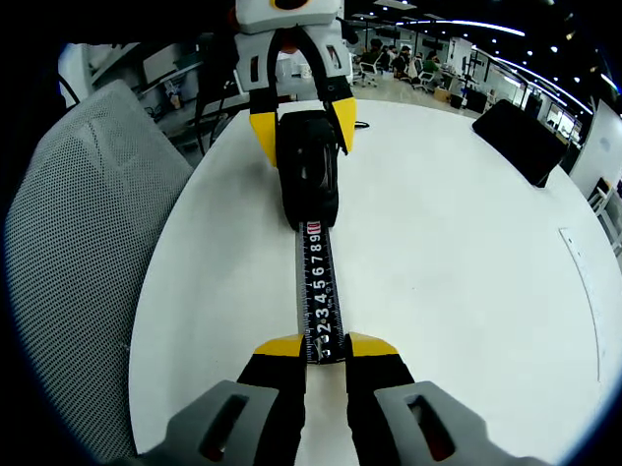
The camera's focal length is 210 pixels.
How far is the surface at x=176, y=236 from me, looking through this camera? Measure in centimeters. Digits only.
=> 18.6
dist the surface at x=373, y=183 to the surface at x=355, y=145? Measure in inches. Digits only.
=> 3.6
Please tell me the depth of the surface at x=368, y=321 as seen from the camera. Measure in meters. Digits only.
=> 0.129
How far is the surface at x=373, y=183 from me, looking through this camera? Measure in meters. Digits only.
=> 0.219
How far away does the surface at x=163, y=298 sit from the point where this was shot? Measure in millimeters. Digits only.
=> 143
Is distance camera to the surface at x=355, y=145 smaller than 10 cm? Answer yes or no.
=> No
